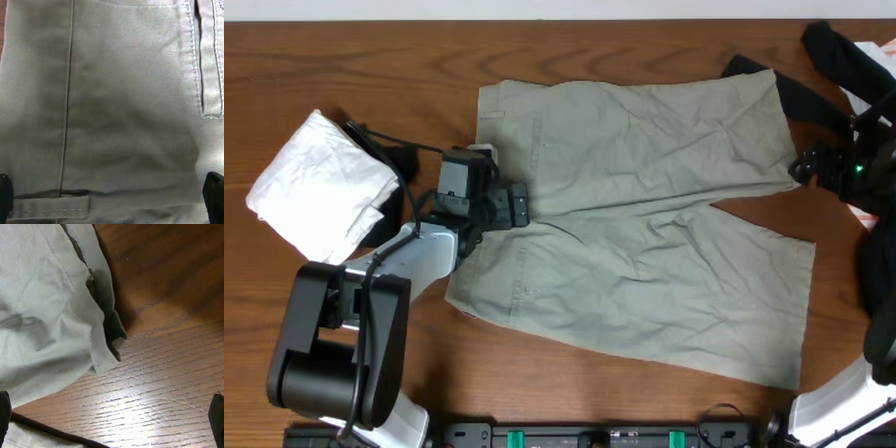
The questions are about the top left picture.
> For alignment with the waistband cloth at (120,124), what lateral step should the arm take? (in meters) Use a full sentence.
The lateral move that lines the hand up with the waistband cloth at (120,124) is 0.010 m right.
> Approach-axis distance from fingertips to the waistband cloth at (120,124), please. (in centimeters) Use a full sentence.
The axial distance from the jaws to the waistband cloth at (120,124) is 2.7 cm.
